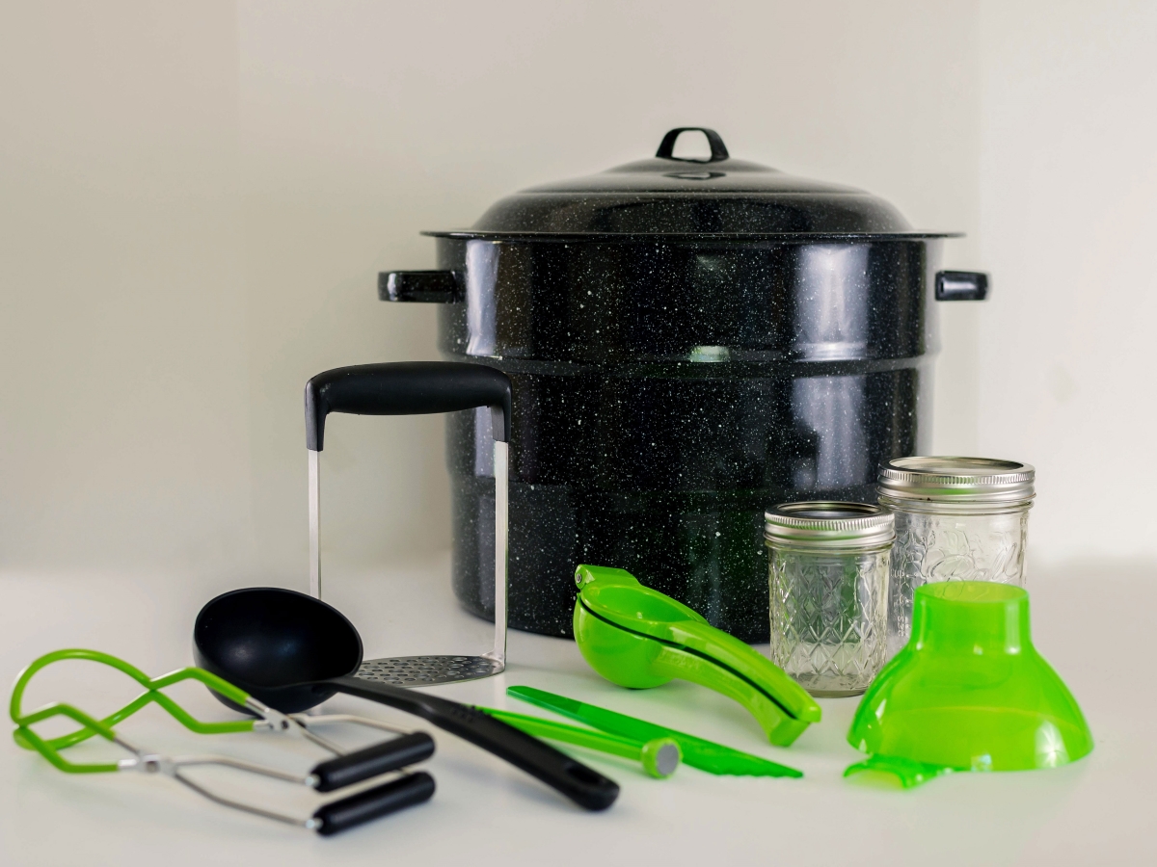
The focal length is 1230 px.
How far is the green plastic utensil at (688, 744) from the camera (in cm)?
64.3
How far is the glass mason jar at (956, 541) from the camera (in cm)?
81.6
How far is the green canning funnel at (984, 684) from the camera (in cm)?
63.7
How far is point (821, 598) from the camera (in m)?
0.757
